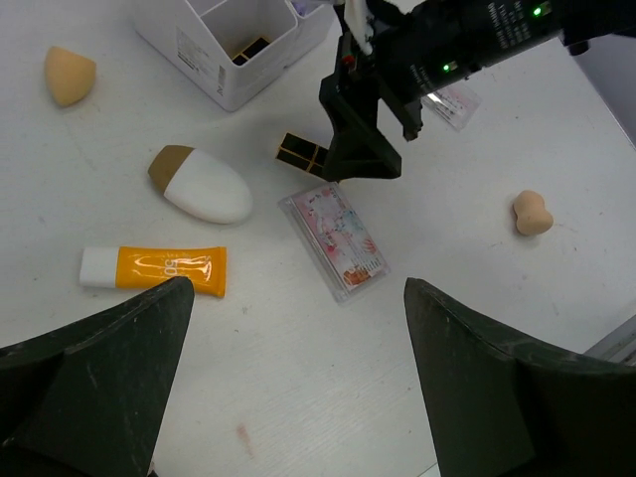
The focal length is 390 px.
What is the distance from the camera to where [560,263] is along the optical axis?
48.2 centimetres

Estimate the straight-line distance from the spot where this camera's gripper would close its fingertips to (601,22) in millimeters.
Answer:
208

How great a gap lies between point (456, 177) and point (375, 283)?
183mm

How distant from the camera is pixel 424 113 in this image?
49.6cm

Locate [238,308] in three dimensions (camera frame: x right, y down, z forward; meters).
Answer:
(-0.065, 0.060, 0.356)

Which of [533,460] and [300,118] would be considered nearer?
[533,460]

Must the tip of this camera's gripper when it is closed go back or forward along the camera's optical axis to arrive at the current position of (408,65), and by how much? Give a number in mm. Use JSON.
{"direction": "forward", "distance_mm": 123}

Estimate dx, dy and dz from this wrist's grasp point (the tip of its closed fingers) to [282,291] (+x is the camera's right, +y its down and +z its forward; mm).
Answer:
(-21, 30, 223)

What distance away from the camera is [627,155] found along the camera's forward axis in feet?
1.923

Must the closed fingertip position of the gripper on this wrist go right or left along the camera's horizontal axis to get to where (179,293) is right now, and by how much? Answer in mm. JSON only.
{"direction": "left", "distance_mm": 42}

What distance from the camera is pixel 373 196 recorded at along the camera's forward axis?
1.428 ft

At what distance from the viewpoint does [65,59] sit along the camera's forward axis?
0.350 meters

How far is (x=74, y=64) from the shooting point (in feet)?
1.156

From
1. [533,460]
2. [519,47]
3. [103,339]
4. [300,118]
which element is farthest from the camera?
[300,118]

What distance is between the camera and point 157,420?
0.394 ft

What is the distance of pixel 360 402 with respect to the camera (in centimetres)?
36.0

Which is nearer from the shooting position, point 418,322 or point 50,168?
point 418,322

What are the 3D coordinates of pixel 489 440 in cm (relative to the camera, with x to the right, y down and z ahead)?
(3.6, 4.0, 7.8)

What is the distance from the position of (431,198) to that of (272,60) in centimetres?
23.3

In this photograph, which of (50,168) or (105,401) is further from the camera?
(50,168)

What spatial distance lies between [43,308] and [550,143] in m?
0.632

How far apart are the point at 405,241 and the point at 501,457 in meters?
0.363

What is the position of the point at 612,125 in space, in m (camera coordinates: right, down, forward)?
(0.470, -0.181, 0.600)

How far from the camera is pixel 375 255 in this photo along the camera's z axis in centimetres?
39.7

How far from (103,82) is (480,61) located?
0.347 meters

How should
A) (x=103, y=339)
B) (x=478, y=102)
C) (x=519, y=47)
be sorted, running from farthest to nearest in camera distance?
(x=478, y=102), (x=519, y=47), (x=103, y=339)

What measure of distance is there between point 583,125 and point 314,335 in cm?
52.9
